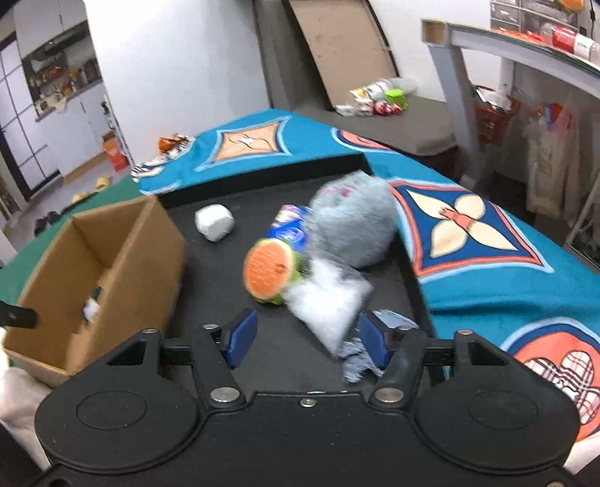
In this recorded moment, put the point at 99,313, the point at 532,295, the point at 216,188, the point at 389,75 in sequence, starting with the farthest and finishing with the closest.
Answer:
the point at 389,75 > the point at 216,188 > the point at 532,295 > the point at 99,313

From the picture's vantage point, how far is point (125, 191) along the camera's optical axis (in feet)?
1.63

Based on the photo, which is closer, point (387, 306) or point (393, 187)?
point (387, 306)

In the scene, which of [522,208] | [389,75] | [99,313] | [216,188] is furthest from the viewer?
[389,75]

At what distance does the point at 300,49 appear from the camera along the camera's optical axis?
640mm

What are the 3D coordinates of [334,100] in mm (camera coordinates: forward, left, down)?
(691, -72, -399)

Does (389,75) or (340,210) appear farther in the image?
(389,75)

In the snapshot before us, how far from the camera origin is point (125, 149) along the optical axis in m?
1.44

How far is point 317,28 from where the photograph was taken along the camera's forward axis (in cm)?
63.9

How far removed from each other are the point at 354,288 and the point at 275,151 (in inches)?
13.68

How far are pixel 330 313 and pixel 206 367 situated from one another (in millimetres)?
156

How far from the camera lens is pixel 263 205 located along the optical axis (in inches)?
14.41

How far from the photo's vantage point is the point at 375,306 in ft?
0.79

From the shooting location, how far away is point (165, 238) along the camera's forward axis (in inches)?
10.28

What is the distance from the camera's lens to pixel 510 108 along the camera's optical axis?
19.21 inches

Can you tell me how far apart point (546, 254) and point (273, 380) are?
12.89 inches

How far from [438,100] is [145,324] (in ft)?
3.12

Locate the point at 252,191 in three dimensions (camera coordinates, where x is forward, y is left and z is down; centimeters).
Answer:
(39.4, 8.1, -7.9)

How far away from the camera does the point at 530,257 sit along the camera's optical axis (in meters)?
0.24

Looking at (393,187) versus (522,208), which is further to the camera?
(522,208)

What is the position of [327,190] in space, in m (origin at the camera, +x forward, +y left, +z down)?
(0.268, -0.019, -0.054)

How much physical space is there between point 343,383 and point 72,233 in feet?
1.17

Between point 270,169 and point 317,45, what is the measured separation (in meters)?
0.55
